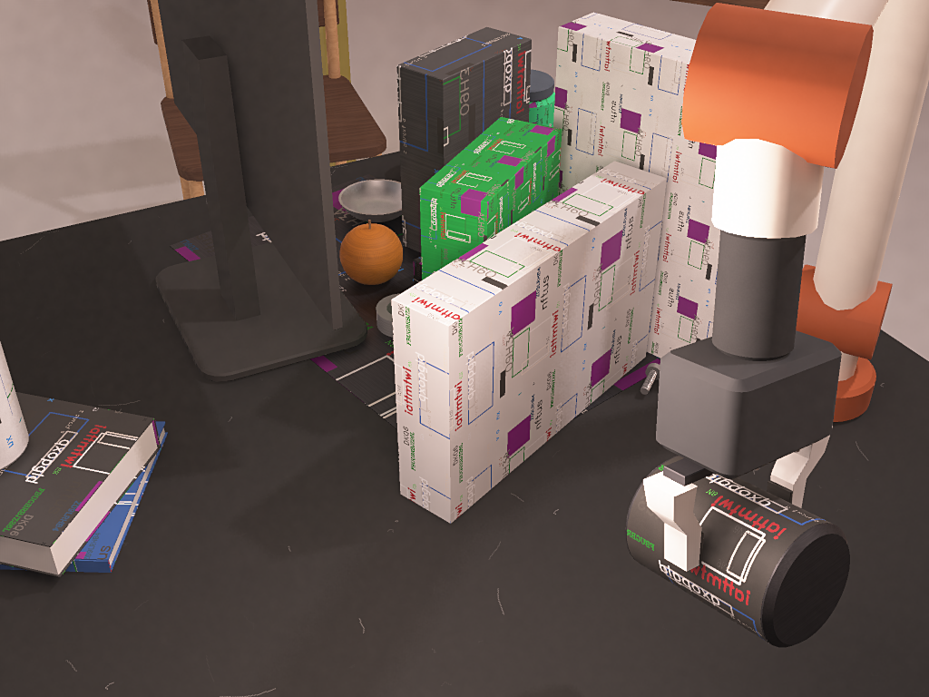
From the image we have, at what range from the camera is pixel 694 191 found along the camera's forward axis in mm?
943

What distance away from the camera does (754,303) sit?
0.557 meters

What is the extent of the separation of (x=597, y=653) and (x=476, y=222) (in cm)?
34.4

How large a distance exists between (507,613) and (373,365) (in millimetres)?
328

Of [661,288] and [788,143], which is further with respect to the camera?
[661,288]

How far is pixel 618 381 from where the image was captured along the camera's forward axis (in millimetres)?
1028

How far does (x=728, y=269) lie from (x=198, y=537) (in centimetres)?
49.7

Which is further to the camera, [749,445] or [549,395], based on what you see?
[549,395]

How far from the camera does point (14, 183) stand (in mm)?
3154

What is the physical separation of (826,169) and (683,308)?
7.988 ft

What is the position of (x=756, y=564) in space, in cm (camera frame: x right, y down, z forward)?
(15.5, 11.5, 58.1)

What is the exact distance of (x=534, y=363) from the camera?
884 millimetres

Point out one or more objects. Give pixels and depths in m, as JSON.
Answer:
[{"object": "bowl", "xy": [373, 200], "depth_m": 1.313}, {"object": "box", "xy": [523, 336], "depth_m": 0.852}]

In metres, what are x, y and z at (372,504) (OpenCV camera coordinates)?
(-0.075, 0.127, 0.894)

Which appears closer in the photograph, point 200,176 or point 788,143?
point 788,143

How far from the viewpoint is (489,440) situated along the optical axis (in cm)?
87.2

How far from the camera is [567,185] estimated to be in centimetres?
104.0

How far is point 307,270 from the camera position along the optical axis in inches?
35.20
